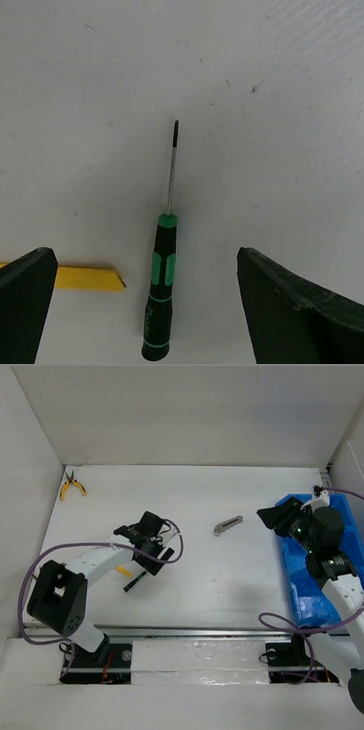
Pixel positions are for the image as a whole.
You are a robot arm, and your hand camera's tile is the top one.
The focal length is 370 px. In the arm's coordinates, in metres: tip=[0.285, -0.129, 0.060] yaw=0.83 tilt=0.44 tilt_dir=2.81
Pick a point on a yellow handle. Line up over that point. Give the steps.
Yellow handle: at (80, 278)
Where the gripper would land: (162, 208)
Error right in the image ≈ -0.048 m
Error up in the image ≈ -0.050 m
Image right, in the arm's axes = (cos(yaw), sin(yaw)) = (cos(0.83), sin(0.83)) = (0.675, 0.738)
Image up, in the arm's axes = (-sin(yaw), cos(yaw)) = (-0.738, 0.675)
Move = error right * image right + error up * image up = -0.048 * (0.675, 0.738) + (-0.050) * (-0.738, 0.675) = (0.004, -0.069) m
Target = tip + move = (0.285, -0.129) + (0.004, -0.069) = (0.289, -0.198) m
Length of the move = sqrt(0.004^2 + (-0.069)^2) = 0.069 m
Lined up to begin with (within 0.02 m)? 0.069 >= 0.02, so no
